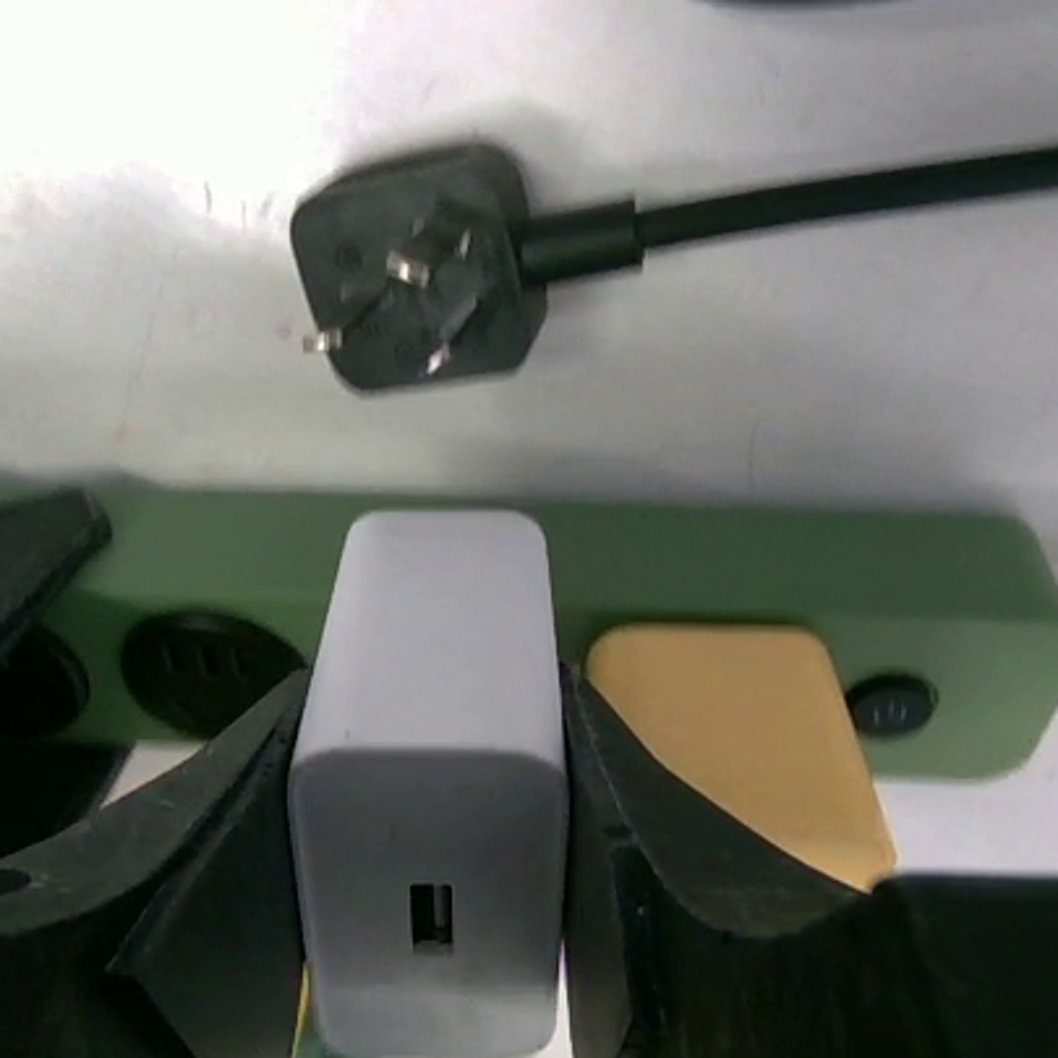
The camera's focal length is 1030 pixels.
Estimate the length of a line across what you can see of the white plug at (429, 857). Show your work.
Actual size ≈ 7.3 cm
Edges: (429, 513), (429, 1056)
Size in pixels = 1056 − 513 = 543 px
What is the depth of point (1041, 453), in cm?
19.0
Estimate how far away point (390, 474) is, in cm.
20.3
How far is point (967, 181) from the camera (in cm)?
15.9
